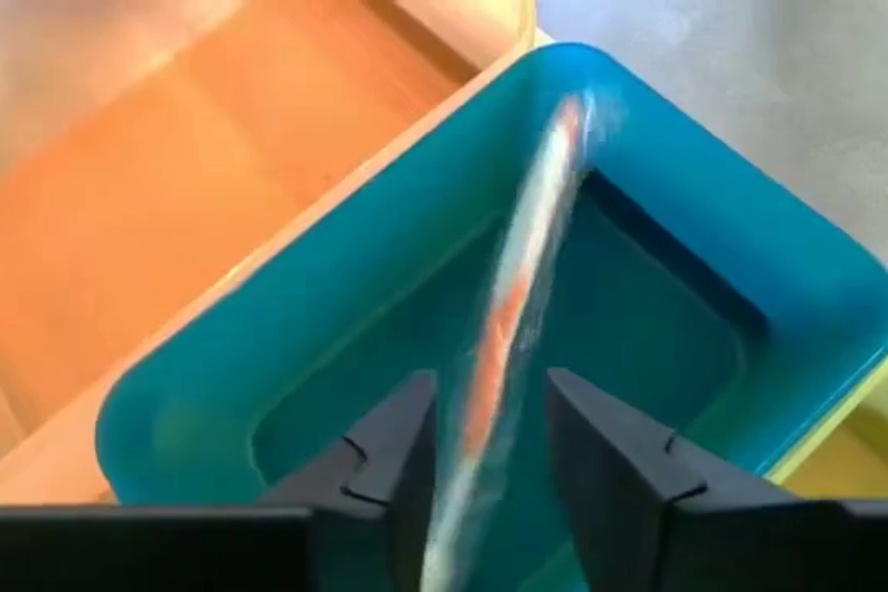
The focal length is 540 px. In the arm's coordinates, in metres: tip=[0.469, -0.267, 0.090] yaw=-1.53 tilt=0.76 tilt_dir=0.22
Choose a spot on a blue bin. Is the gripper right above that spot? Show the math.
Blue bin: pixel (767, 282)
Where the gripper would land: (519, 440)
Gap right in the picture: about 0.082 m
Gap up in the picture: about 0.044 m
Picture right, in the arm's axes = (cos(yaw), sin(yaw)) = (cos(-1.53), sin(-1.53)) = (0.041, -0.999)
Picture up, in the arm's axes = (-sin(yaw), cos(yaw)) = (0.999, 0.041)
Move = gap right * picture right + gap up * picture up = 0.082 * (0.041, -0.999) + 0.044 * (0.999, 0.041) = (0.047, -0.080) m
Goal = tip + move = (0.469, -0.267) + (0.047, -0.080) = (0.516, -0.347) m
Length of the move = sqrt(0.047^2 + (-0.080)^2) = 0.093 m
Lined up (within 0.02 m)? 0.093 >= 0.02, so no
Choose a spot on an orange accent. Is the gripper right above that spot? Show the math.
Orange accent: pixel (492, 362)
Where the gripper would land: (519, 440)
Gap right in the picture: about -0.006 m
Gap up in the picture: about 0.019 m
Picture right, in the arm's axes = (cos(yaw), sin(yaw)) = (cos(-1.53), sin(-1.53)) = (0.041, -0.999)
Picture up, in the arm's axes = (-sin(yaw), cos(yaw)) = (0.999, 0.041)
Move = gap right * picture right + gap up * picture up = -0.006 * (0.041, -0.999) + 0.019 * (0.999, 0.041) = (0.019, 0.007) m
Goal = tip + move = (0.469, -0.267) + (0.019, 0.007) = (0.488, -0.260) m
Length of the move = sqrt(0.019^2 + 0.007^2) = 0.02025 m
Lined up (within 0.02 m)? 0.02025 >= 0.02, so no
